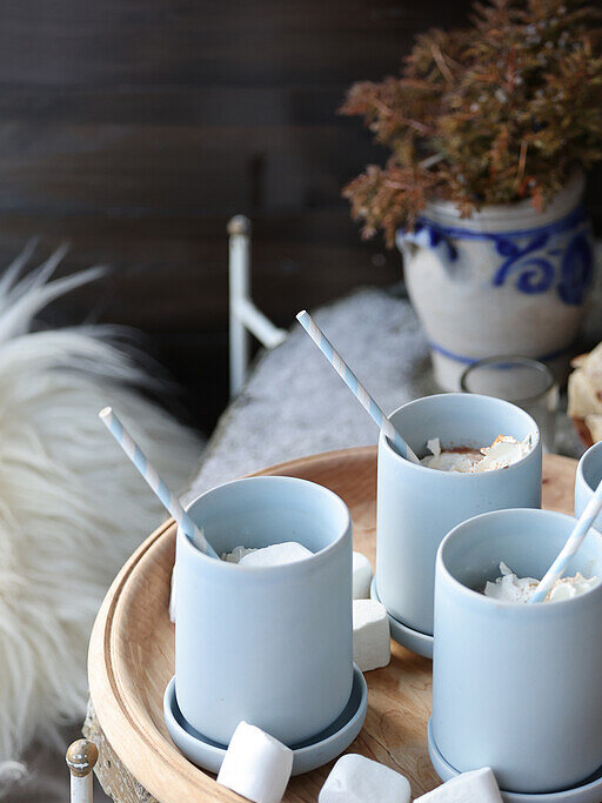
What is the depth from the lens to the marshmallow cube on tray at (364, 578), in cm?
86.0
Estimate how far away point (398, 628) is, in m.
0.82
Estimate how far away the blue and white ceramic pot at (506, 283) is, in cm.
132.1
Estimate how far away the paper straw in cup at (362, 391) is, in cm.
73.5
